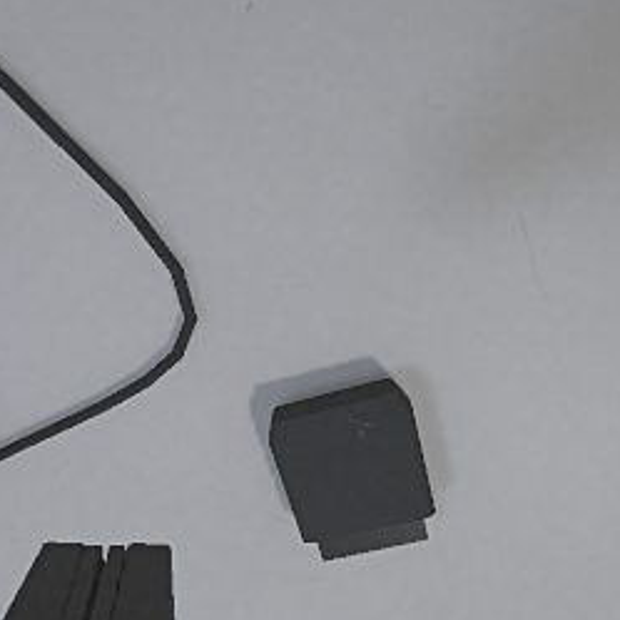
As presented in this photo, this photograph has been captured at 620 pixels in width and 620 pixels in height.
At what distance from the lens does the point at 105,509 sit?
0.605ft

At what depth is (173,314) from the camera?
165 mm

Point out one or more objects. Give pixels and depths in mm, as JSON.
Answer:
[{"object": "plug", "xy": [354, 469], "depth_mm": 171}]

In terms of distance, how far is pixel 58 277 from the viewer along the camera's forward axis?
160 millimetres

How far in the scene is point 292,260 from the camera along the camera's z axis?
16.2 centimetres

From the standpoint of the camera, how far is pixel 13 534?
18.6 centimetres

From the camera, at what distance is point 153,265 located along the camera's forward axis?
16.0cm

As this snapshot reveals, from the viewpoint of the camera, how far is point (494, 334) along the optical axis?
0.170 m

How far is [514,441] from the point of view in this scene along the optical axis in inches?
7.15
